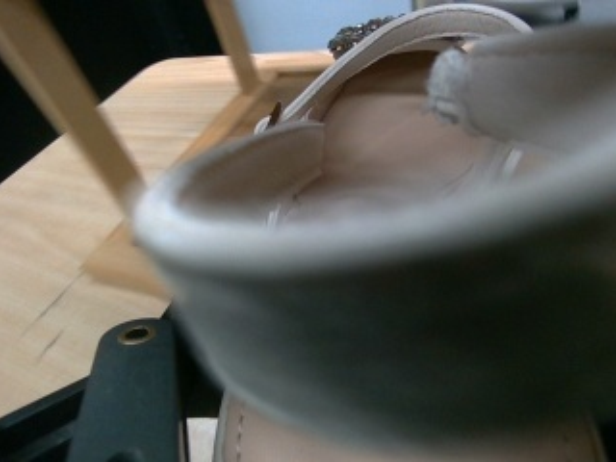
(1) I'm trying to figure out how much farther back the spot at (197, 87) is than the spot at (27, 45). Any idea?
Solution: around 192 millimeters
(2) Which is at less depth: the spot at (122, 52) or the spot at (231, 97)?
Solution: the spot at (231, 97)
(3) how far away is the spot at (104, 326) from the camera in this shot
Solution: around 195 millimeters
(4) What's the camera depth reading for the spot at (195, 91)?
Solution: around 357 millimeters
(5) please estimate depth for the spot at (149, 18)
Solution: around 1115 millimeters
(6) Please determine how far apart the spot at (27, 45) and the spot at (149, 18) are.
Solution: around 1107 millimeters
